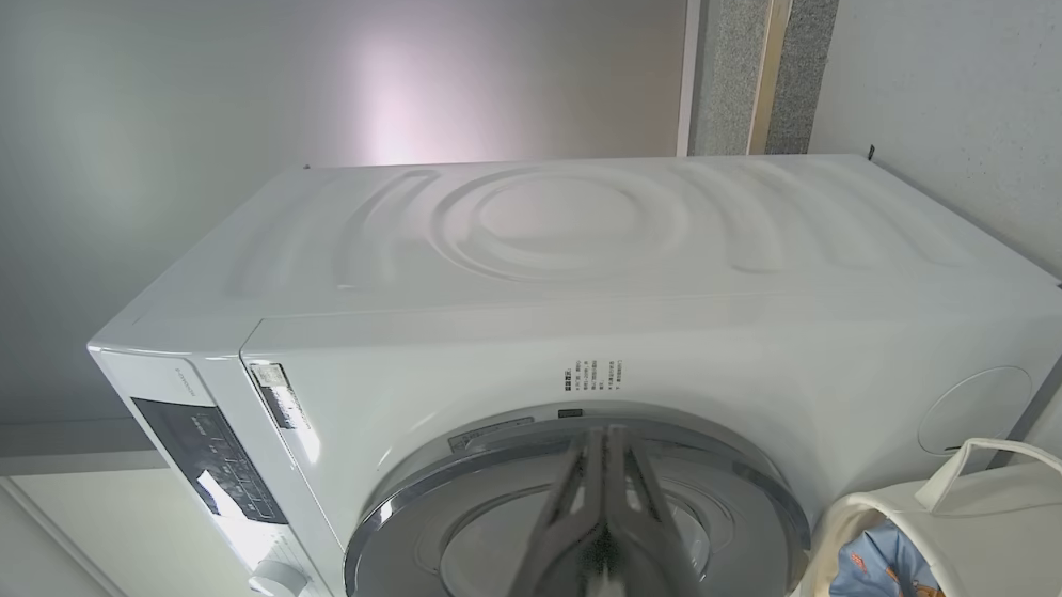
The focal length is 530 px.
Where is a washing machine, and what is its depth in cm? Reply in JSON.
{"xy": [423, 316], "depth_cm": 41.3}
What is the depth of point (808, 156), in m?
0.740
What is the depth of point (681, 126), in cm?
118.5
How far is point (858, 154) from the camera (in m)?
0.789
